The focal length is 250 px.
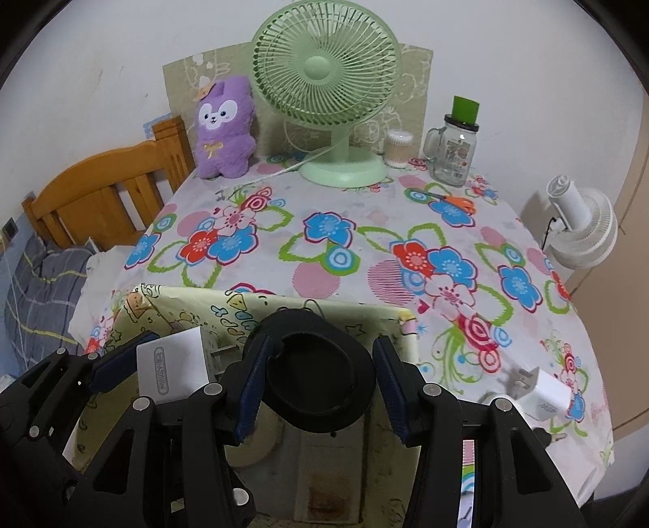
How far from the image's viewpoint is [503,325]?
0.231 m

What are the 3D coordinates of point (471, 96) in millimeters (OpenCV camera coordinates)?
(350, -427, 392)

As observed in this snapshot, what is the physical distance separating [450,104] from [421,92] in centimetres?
7.9

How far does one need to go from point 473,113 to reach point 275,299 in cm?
47.3

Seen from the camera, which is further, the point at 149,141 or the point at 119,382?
the point at 149,141

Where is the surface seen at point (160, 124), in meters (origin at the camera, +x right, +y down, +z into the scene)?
(-0.364, -0.348, 0.395)

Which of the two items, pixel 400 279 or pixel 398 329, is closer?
pixel 398 329

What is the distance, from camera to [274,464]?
0.492 feet

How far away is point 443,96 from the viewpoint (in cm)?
40.6

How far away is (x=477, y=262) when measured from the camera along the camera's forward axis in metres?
0.296

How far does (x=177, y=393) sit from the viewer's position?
0.318 ft

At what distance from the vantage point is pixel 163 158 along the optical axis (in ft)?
1.509

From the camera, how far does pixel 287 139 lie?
50.6 cm

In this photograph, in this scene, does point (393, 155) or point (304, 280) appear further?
point (393, 155)

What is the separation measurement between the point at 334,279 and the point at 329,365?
172 millimetres

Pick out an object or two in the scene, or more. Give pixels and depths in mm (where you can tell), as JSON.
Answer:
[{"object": "white fan", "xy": [580, 227]}, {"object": "green desk fan", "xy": [326, 76], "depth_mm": 243}, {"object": "glass jar", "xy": [456, 154]}, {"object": "cotton-swab tub", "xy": [398, 148], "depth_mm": 448}, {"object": "purple plush toy", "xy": [223, 130], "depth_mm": 390}, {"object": "charger", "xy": [172, 367], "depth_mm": 104}]

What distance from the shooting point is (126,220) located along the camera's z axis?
2.002 ft

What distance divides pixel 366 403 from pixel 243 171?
19.03 inches
